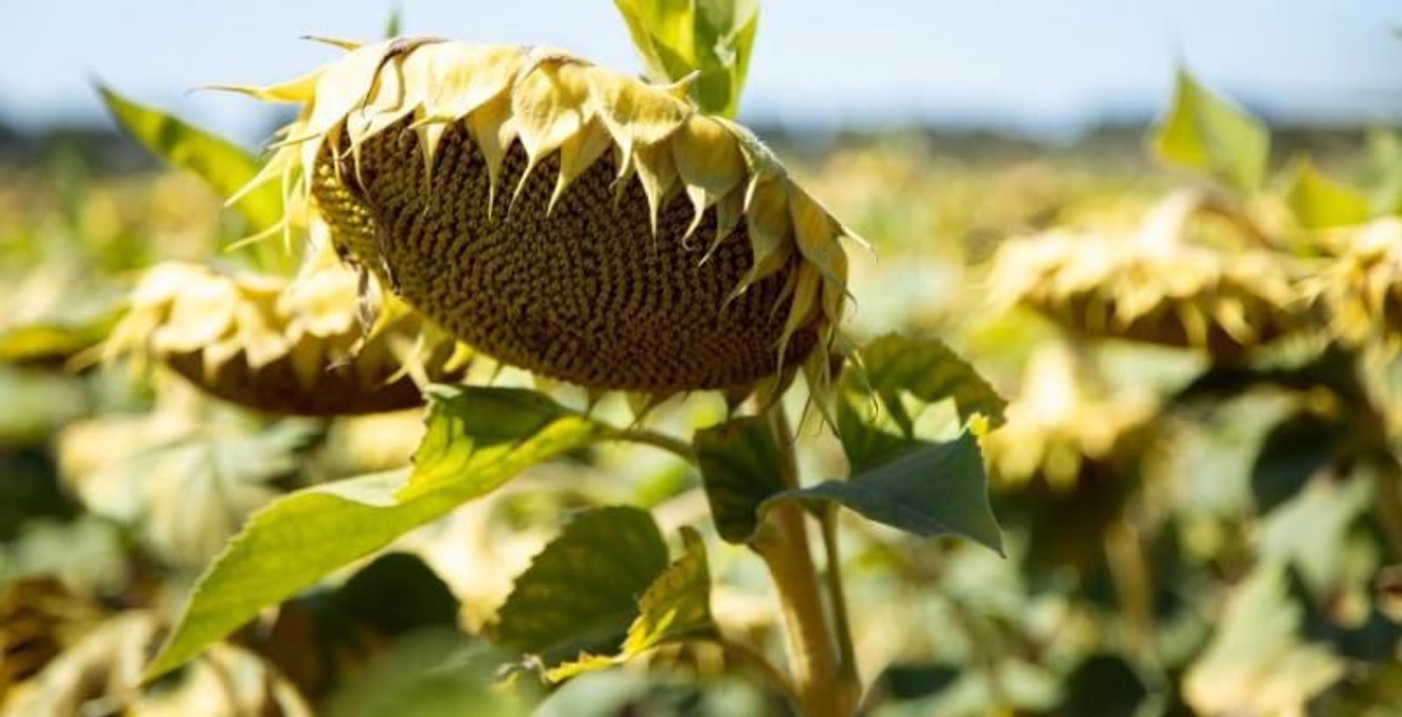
Report the depth value at the drooping sunflower head at pixel (565, 218).
Answer: Around 83.7 cm.
What's the end-to-end length of the drooping sunflower head at pixel (565, 218)?
Answer: About 20.9 cm.
How far is the brown seed disc at pixel (558, 267) from me, looking through this camera?
Answer: 85.3 cm or so.
